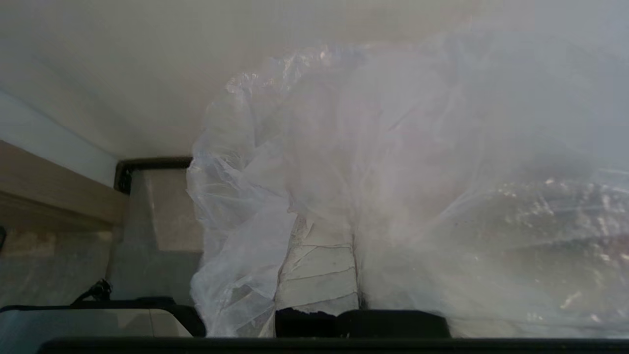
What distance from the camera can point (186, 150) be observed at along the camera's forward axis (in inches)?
27.95

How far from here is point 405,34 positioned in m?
0.383

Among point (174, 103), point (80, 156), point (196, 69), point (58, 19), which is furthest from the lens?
point (80, 156)

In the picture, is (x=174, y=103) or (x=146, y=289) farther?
(x=146, y=289)

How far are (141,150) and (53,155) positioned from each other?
0.525 ft

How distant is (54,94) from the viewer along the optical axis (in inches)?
19.35

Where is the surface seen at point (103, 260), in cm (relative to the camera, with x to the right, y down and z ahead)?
(-47.1, 18.3, 70.0)

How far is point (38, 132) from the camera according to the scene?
1.766 ft

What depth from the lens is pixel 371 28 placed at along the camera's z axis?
0.375 metres

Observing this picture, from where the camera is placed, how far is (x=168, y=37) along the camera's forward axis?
1.255ft

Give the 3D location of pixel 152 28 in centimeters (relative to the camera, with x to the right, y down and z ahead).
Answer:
(-19.1, -17.5, 36.9)

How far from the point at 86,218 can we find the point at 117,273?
14.2 centimetres

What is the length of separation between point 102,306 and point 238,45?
0.400 m

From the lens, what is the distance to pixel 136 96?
50.1 cm

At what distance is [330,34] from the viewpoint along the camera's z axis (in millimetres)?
380

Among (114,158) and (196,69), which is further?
(114,158)

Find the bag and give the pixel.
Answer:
(344, 162)

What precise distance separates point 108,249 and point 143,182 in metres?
0.165
